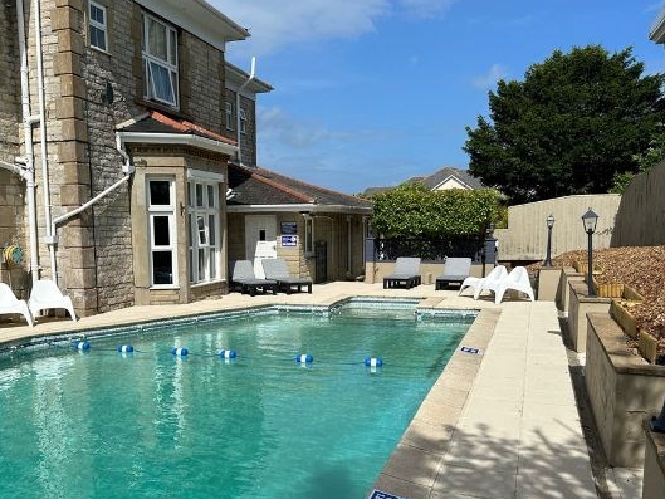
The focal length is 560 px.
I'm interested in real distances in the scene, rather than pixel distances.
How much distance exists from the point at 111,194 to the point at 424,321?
25.7 ft

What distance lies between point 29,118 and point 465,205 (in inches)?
560

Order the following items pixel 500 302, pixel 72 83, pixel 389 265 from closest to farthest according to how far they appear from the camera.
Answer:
pixel 72 83 → pixel 500 302 → pixel 389 265

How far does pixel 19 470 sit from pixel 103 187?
8.59 metres

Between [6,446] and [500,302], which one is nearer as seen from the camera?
[6,446]

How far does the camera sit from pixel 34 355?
9.65 m

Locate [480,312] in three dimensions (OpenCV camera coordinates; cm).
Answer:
(310, 133, 1220)

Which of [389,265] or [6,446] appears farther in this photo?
[389,265]

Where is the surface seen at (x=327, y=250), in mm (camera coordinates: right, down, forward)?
(-220, 50, 20897)

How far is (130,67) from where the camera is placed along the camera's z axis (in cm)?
1352

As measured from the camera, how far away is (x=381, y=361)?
30.1ft

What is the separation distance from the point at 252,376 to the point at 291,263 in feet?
31.0

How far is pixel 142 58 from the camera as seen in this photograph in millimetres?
14103

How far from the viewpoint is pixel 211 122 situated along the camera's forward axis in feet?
58.6

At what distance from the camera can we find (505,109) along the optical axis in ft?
106

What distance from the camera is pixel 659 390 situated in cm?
455

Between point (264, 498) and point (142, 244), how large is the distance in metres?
9.77

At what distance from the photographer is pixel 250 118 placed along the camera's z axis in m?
24.8

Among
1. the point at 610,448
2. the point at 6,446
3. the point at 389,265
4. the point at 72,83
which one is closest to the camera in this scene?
the point at 610,448

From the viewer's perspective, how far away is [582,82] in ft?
99.5

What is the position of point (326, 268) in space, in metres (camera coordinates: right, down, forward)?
(-0.27, 0.70, 20.87)

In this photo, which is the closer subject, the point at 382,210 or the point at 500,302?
the point at 500,302

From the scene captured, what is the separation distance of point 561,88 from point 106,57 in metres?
24.7
